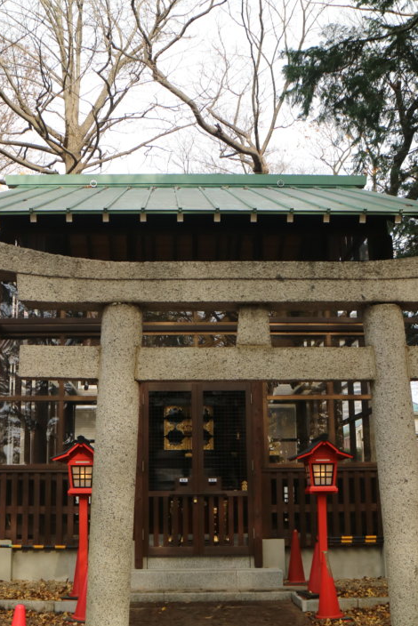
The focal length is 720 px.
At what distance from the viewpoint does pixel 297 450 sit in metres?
12.4

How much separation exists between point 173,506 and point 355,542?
10.1 ft

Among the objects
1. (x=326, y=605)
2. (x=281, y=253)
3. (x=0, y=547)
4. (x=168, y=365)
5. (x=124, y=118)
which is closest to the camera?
(x=168, y=365)

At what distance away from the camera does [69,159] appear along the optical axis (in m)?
21.6

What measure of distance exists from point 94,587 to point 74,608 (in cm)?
572

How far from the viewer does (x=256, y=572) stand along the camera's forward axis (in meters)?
11.2

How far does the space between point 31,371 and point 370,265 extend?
255 cm

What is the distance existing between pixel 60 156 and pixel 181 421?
1225cm

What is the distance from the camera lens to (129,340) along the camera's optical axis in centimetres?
508

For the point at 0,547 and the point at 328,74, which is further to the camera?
the point at 328,74

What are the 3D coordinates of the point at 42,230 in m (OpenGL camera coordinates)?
(-2.97, 1.46, -12.76)

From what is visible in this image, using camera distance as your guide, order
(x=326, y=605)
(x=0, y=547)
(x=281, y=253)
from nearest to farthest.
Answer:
1. (x=326, y=605)
2. (x=0, y=547)
3. (x=281, y=253)

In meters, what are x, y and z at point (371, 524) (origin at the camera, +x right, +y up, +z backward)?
(2.73, -3.55, -12.01)

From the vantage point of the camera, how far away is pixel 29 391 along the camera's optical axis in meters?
12.1

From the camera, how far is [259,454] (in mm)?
11862

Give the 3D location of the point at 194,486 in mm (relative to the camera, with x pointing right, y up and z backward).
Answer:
(-246, -2917, -11911)

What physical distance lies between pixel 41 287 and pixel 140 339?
0.80m

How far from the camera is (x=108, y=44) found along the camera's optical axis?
21.0m

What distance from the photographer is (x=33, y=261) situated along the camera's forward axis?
5085 mm

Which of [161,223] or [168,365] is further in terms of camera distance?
[161,223]

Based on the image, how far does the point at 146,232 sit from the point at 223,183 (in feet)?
8.42

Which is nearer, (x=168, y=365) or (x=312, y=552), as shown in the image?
(x=168, y=365)

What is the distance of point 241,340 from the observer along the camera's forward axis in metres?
5.22
